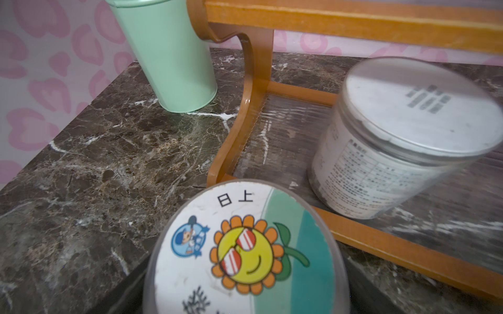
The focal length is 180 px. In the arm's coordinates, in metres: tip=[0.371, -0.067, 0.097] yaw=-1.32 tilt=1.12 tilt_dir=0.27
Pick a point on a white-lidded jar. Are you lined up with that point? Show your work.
White-lidded jar: pixel (416, 122)
Going straight down, the gripper lands at: (246, 255)
Gap right in the image ≈ 0.093 m
Gap up in the image ≈ 0.053 m
Image right, in the arm's axes = (cos(yaw), sin(yaw)) = (cos(-1.32), sin(-1.32)) = (0.248, -0.969)
Image up, in the arm's axes = (-sin(yaw), cos(yaw)) = (0.969, 0.248)
Move = gap right · image right + gap up · image up = 0.093 · (0.248, -0.969) + 0.053 · (0.969, 0.248) = (0.074, -0.077) m
Target = tip + move = (0.371, -0.067) + (0.074, -0.077) = (0.445, -0.144) m
Length of the move = √(0.074² + (-0.077)²) = 0.107 m
Lined up (within 0.02 m)? 0.107 ≥ 0.02, so no
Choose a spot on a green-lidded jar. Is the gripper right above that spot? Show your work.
Green-lidded jar: pixel (171, 52)
Going straight down, the gripper lands at: (246, 255)
Gap right in the image ≈ -0.090 m
Gap up in the image ≈ 0.211 m
Image right, in the arm's axes = (cos(yaw), sin(yaw)) = (cos(-1.32), sin(-1.32)) = (0.248, -0.969)
Image up, in the arm's axes = (-sin(yaw), cos(yaw)) = (0.969, 0.248)
Move = gap right · image right + gap up · image up = -0.090 · (0.248, -0.969) + 0.211 · (0.969, 0.248) = (0.182, 0.140) m
Target = tip + move = (0.371, -0.067) + (0.182, 0.140) = (0.553, 0.073) m
Length of the move = √(0.182² + 0.140²) = 0.230 m
Lined up (within 0.02 m)? 0.230 ≥ 0.02, so no
